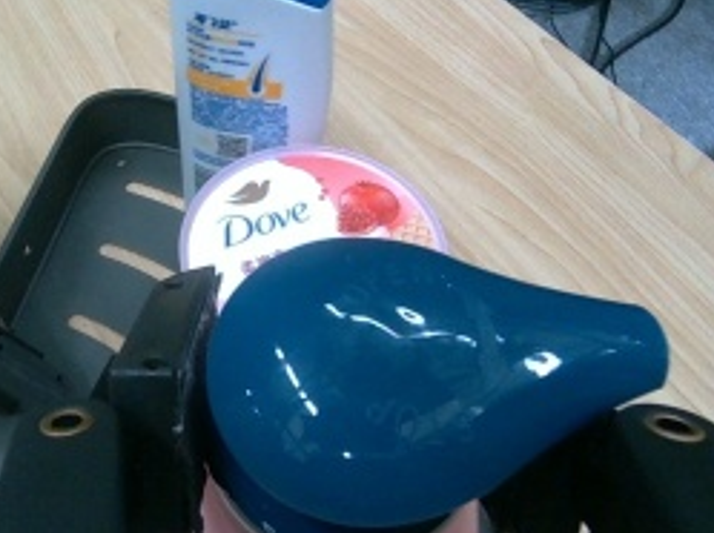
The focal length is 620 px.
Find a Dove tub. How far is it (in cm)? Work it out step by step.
Position in the image: (308, 213)
Edge pixels: (179, 248), (409, 186)
Size in the image = √((409 − 179)² + (248 − 186)²) = 238 px
Actual size ≈ 9.0 cm
Depth = focal length × actual size / size in the image = 620 × 9.0 / 238 = 23.4 cm
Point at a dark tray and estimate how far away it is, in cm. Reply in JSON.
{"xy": [93, 207], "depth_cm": 30.9}
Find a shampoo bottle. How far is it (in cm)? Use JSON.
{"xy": [250, 47], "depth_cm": 20.2}
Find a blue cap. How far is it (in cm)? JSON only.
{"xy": [422, 379], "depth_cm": 7.2}
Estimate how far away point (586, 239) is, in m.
0.321
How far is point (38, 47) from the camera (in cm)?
37.4
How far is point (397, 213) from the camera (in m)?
0.229
